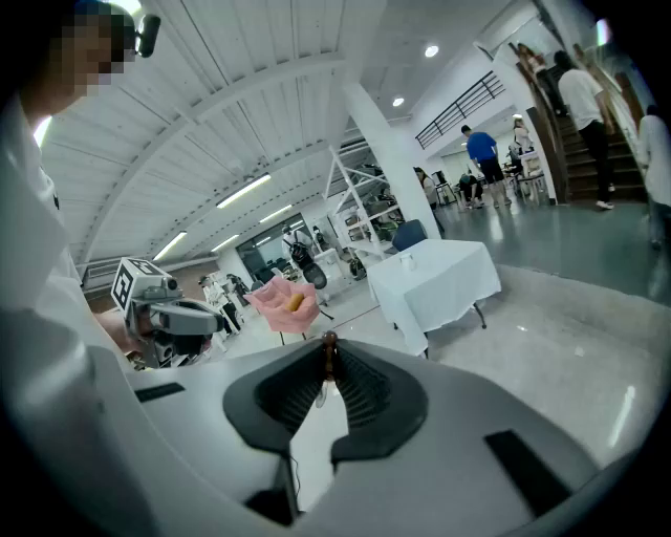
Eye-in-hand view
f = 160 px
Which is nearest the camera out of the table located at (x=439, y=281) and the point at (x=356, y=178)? table located at (x=439, y=281)
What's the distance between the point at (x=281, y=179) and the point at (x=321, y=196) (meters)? 1.91
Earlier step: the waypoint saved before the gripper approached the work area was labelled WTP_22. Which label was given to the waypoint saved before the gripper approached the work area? WTP_22
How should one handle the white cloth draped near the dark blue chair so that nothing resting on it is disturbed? Avoid pulling on its hanging edges, and lift it only after clearing whatever rests on it.
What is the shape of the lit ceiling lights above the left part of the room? Long, narrow and straight
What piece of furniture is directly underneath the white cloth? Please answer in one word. Table
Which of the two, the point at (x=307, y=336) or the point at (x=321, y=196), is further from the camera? point at (x=321, y=196)
